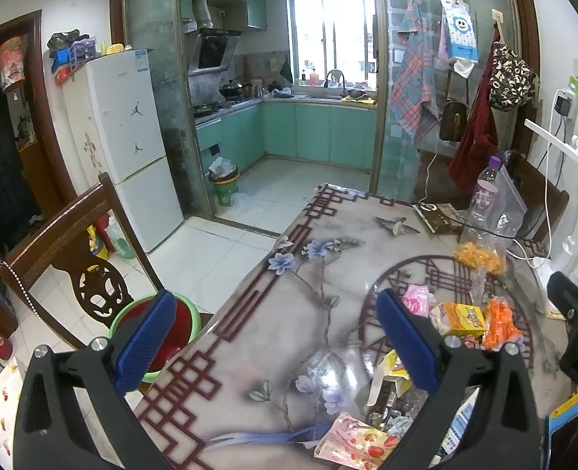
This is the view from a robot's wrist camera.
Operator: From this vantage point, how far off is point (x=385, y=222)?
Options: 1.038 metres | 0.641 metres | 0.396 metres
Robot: 0.641 metres
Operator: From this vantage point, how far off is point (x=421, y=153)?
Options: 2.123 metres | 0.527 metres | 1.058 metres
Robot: 1.058 metres
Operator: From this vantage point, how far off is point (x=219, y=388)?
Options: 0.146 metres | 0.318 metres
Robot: 0.318 metres
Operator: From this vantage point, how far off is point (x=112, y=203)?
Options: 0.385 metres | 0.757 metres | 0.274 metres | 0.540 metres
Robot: 0.540 metres
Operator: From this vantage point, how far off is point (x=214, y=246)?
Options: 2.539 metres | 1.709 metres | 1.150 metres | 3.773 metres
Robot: 1.709 metres
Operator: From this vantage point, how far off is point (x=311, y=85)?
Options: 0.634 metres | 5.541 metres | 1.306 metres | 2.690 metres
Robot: 2.690 metres
